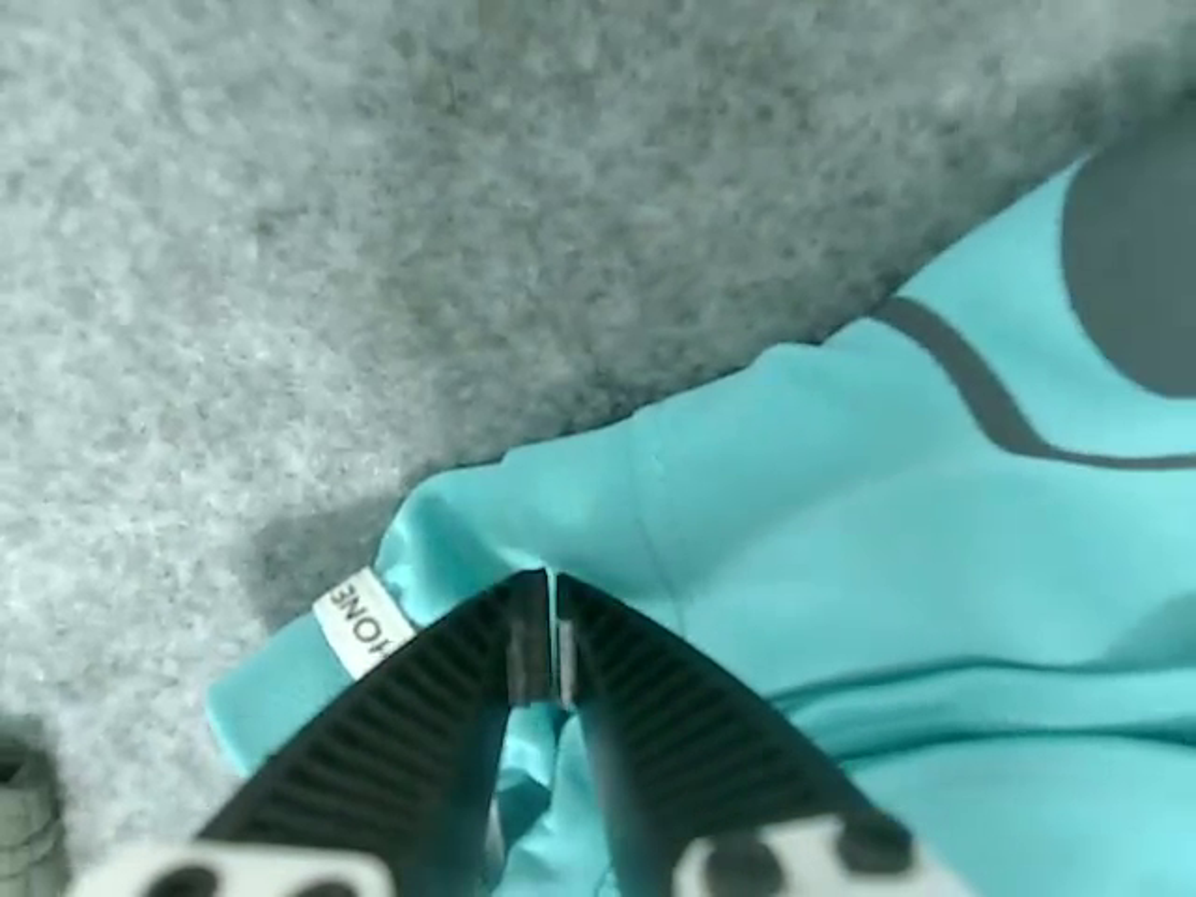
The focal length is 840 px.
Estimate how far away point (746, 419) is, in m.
0.12
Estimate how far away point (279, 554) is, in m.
0.13
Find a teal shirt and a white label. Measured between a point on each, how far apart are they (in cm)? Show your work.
Teal shirt: at (897, 542), depth ≈ 11.9 cm
White label: at (359, 623), depth ≈ 12.1 cm
Gap across the image ≈ 7.7 cm
Depth gap = 12.1 - 11.9 = 0.2 cm
Distance = √(gap across the image² + depth gap²) = √(7.7² + 0.2²) = 7.7 cm
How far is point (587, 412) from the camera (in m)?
0.12
